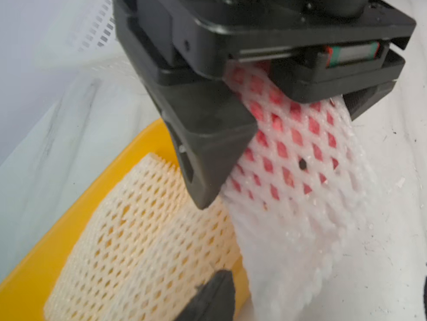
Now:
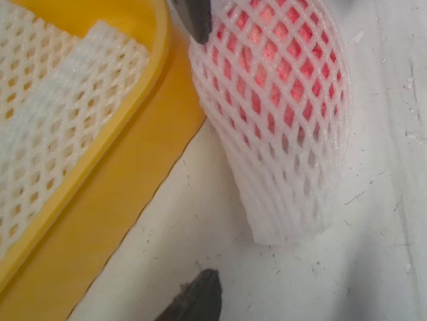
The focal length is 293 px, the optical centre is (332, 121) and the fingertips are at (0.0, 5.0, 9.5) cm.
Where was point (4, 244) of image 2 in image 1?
out of view
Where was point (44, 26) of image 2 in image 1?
[174, 173]
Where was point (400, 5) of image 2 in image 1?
out of view
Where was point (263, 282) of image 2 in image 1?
out of view
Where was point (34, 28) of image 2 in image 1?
[169, 175]
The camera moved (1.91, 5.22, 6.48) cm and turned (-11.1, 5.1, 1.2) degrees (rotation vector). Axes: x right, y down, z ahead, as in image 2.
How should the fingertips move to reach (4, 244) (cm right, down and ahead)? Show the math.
In image 1: out of view, so can't triangulate
Depth by eye ≈ 14.8 cm
Right of the camera ≈ -16.7 cm
Down from the camera ≈ 5.9 cm
Offset = (right, down, depth) − fingertips = (-16.7, 5.9, 14.8) − (0.0, 5.0, 9.5) = (-16.7, 0.9, 5.3) cm
Would closing now pinch that exact spot? no
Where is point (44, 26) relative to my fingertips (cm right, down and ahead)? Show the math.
In image 1: (174, 173)
Lens distortion: small
Corrected for the turn = (174, 173) rotated by (11.1, -5.1, -1.2) degrees = (142, 121)
Shift in x = 142 − 44 = 98 px
Pixels from centre = 142 − 332 = -190 px
Depth = (focal length × move right − pixels from centre × move ahead) / shift = (293 × 1.91 − (-190) × 6.48) / 98 = (559.63 − (-1231.2)) / 98 = 1790.83 / 98 = 18.3 cm
Right of the camera ≈ -18.1 cm
Down from the camera ≈ -5.6 cm
Offset = (right, down, depth) − fingertips = (-18.1, -5.6, 18.3) − (0.0, 5.0, 9.5) = (-18.1, -10.6, 8.8) cm
Would closing now pinch that exact spot? no
